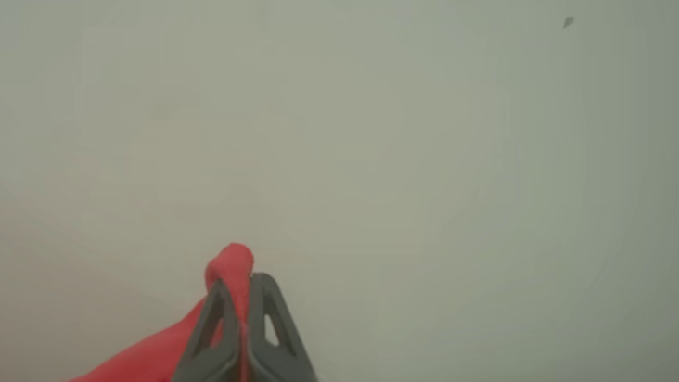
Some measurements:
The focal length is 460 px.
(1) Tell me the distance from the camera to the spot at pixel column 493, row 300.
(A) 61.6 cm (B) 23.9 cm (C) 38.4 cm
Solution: (C)
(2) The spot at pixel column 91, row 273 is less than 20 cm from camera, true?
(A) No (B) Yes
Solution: (A)
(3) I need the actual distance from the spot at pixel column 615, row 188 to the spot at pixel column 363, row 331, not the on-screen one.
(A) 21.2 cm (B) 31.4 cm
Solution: (A)
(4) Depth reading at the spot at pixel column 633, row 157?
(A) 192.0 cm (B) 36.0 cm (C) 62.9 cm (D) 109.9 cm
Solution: (B)
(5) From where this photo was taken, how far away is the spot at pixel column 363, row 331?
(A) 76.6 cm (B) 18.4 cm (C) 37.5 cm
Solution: (C)
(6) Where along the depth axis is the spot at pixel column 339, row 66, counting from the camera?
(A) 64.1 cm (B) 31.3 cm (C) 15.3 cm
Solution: (B)
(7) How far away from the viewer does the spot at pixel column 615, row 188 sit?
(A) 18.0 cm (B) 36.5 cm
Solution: (B)
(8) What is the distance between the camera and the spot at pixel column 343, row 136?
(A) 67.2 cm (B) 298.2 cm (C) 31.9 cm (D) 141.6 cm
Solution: (C)
